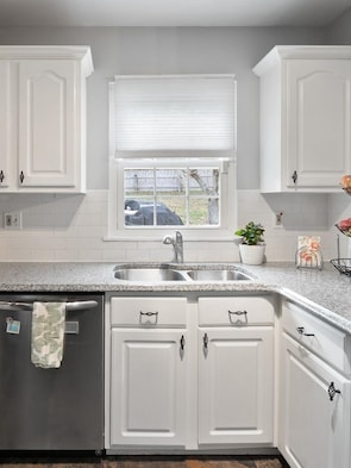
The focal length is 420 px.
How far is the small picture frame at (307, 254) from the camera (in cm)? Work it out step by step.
Endpoints: (309, 235), (309, 268)
Real size ~ 20.5 cm
Size in the image = 268 - 235 = 33 px
Distance from the camera = focal length * real size / size in the image = 420 * 20.5 / 33 = 260.9 cm
